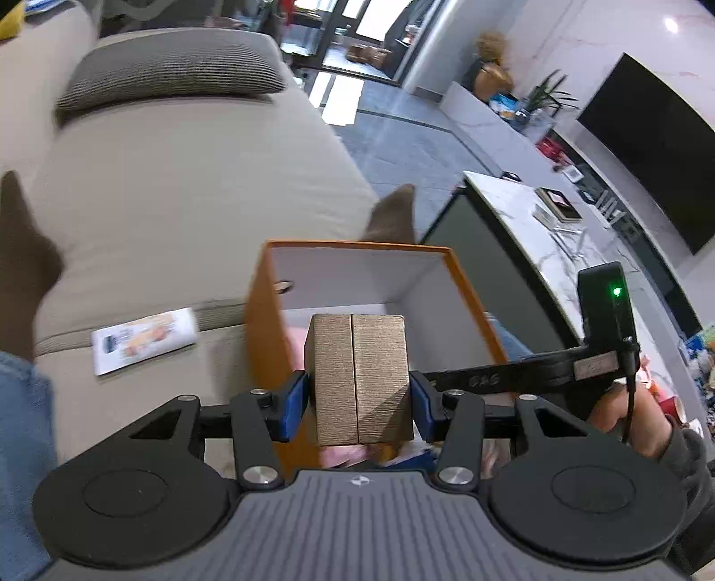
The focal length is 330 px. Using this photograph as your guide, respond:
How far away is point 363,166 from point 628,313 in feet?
4.929

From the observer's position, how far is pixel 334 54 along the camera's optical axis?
2545mm

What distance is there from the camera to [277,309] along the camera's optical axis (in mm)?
239

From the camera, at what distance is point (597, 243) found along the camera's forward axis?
5.405 ft

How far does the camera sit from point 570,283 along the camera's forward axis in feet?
2.399

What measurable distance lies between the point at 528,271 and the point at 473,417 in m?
0.754

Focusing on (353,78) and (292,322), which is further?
(353,78)

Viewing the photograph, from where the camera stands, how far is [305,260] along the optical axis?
0.304m

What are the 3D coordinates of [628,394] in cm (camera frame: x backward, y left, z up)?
(-17.0, -18.3, -6.6)

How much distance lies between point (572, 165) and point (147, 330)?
95.90 inches

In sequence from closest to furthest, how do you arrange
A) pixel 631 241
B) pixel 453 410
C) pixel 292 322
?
pixel 453 410 → pixel 292 322 → pixel 631 241

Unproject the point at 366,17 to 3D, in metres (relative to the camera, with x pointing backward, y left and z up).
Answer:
(-2.646, -0.021, 3.039)

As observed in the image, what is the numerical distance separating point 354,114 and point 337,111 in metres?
0.120

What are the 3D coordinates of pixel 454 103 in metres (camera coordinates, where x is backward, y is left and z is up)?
(-2.363, -0.753, 1.632)

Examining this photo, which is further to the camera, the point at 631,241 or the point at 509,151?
the point at 509,151

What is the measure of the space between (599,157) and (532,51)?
3.388 ft

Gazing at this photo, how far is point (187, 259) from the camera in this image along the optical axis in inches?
14.22

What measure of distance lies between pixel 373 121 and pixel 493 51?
1298 millimetres

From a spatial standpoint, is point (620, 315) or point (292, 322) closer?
point (620, 315)

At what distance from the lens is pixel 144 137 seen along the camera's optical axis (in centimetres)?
44.4

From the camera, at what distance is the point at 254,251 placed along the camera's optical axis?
1.336 feet

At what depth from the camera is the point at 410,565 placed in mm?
37

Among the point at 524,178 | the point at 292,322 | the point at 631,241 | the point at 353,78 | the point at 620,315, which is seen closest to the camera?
the point at 620,315
